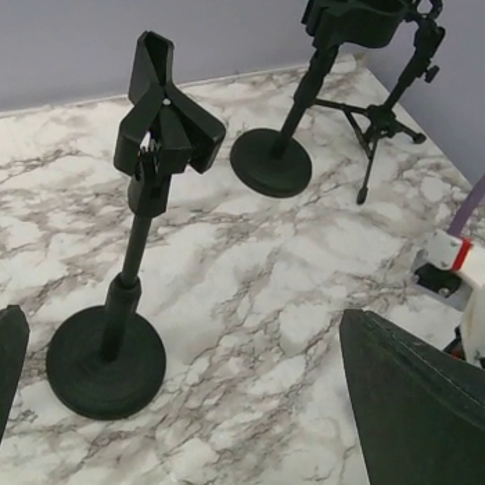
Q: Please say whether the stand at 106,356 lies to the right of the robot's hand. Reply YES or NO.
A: NO
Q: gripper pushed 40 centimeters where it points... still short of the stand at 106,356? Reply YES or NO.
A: NO
